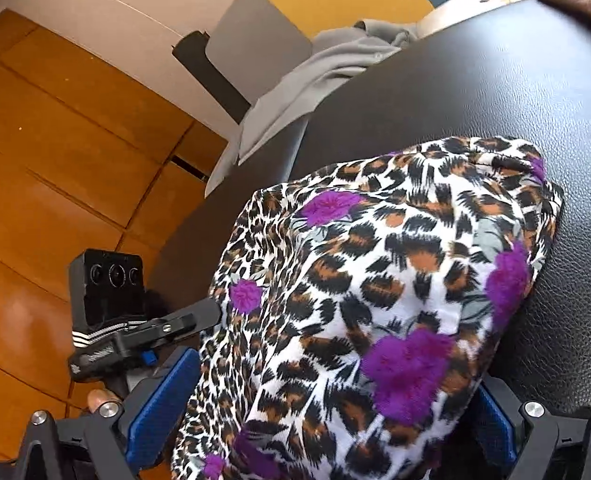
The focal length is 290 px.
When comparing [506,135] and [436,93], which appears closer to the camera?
[506,135]

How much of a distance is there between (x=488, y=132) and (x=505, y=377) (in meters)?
0.155

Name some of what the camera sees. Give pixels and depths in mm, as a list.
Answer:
- grey garment (310,72): 726 mm

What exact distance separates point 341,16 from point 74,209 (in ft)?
3.990

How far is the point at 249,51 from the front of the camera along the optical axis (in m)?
0.929

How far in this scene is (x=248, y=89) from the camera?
106.9 cm

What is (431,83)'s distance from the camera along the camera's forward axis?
238mm

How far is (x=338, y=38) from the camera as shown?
0.687 meters

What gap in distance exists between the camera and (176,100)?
1462 mm

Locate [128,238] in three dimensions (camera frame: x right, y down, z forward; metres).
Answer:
(-0.717, -0.016, 1.107)

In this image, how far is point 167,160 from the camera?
1286 mm

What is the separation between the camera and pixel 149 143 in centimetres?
124.4

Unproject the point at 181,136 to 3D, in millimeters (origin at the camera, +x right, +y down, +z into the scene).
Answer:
(-585, -531, 1357)

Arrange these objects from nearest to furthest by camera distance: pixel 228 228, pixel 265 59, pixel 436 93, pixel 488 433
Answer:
pixel 488 433, pixel 436 93, pixel 228 228, pixel 265 59

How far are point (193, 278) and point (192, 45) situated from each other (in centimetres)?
111.8

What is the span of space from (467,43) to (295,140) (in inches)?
11.18

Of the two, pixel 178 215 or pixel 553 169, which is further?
pixel 178 215

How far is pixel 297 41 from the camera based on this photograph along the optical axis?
2.723 feet
